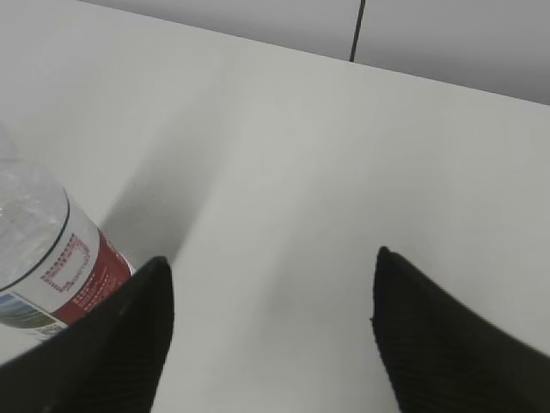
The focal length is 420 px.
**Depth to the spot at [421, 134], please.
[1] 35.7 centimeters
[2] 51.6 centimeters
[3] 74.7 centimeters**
[1] 35.7 centimeters

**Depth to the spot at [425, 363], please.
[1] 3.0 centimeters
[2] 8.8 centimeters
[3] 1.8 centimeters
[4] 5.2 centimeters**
[2] 8.8 centimeters

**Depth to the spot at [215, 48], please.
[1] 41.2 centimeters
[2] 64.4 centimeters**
[1] 41.2 centimeters

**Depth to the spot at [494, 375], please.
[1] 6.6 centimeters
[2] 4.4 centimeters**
[1] 6.6 centimeters

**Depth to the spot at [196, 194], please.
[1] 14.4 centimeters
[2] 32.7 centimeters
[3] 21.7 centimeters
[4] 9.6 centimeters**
[2] 32.7 centimeters

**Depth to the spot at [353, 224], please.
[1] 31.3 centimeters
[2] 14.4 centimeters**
[1] 31.3 centimeters

